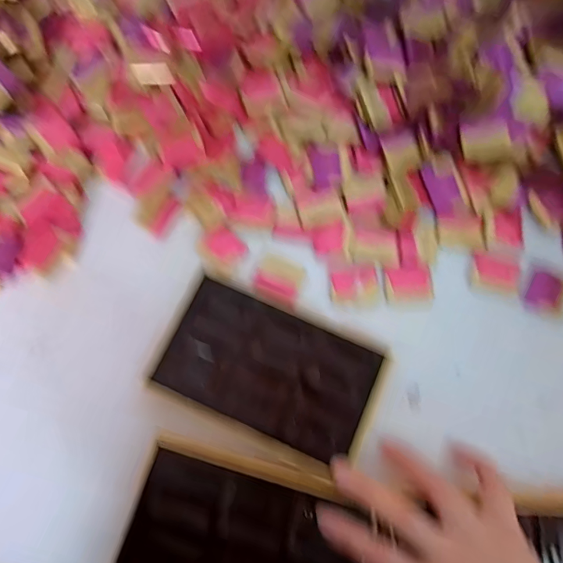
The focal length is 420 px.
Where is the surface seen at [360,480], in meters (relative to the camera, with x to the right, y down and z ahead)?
(0.054, 0.136, 0.287)

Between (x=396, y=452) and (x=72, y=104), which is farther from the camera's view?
(x=72, y=104)

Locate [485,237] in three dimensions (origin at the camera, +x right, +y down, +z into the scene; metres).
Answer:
(0.178, -0.038, 0.365)

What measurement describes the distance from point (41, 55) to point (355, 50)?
11.66 inches

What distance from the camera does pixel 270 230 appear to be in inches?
14.71

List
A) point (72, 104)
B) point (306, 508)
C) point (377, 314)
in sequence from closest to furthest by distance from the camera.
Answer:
1. point (306, 508)
2. point (377, 314)
3. point (72, 104)

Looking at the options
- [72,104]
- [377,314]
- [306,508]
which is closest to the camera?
[306,508]

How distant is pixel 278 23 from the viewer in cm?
42.0

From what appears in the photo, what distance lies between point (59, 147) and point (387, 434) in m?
0.374

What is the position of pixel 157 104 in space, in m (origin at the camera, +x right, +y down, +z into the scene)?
(-0.117, -0.167, 0.398)

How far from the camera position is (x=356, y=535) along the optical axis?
0.897ft

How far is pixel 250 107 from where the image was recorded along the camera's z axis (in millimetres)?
396

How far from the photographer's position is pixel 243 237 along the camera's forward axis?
37.1 centimetres

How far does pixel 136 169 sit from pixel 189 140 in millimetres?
55

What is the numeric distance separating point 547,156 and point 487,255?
10.9cm

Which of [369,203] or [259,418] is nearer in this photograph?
[259,418]

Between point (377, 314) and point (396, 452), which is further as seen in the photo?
point (377, 314)

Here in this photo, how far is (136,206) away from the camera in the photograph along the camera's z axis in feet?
1.237

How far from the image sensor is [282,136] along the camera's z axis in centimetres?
39.1

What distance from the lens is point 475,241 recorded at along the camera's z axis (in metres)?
0.364

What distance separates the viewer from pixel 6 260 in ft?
1.193

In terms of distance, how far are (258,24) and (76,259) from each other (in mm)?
290

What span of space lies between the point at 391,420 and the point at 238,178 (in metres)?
0.245
